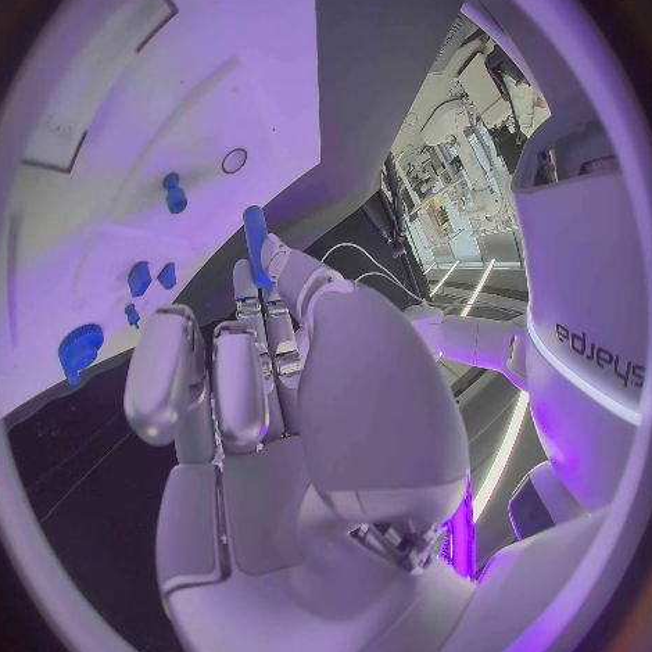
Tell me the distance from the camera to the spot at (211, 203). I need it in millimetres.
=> 140 millimeters.
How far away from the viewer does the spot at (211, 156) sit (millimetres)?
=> 98 millimeters.
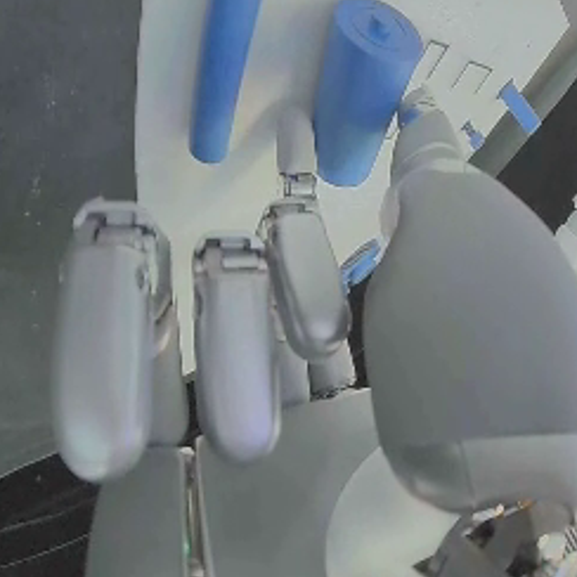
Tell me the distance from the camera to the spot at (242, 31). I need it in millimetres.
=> 72 millimeters.
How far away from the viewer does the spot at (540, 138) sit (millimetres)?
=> 532 millimeters.
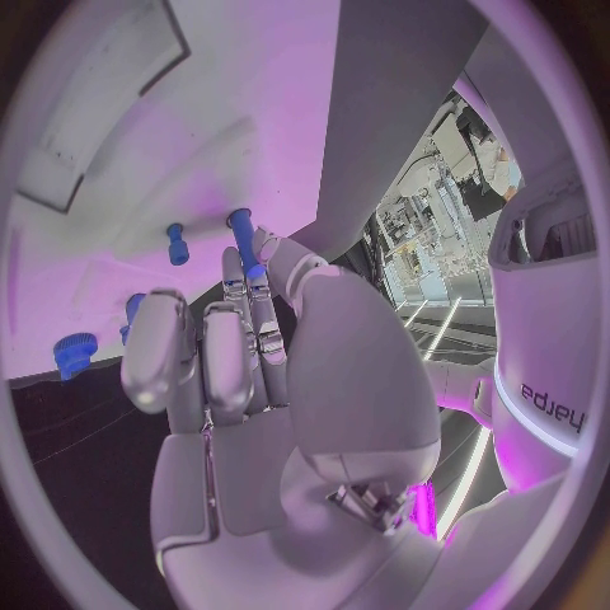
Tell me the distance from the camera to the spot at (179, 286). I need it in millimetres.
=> 166 millimeters.
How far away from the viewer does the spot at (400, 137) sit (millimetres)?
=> 143 millimeters.
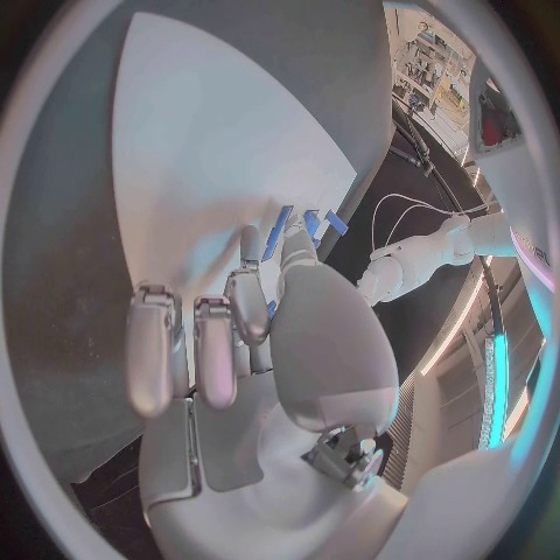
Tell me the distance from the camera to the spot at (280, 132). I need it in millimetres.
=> 92 millimeters.
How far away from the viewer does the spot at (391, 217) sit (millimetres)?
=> 570 millimeters.
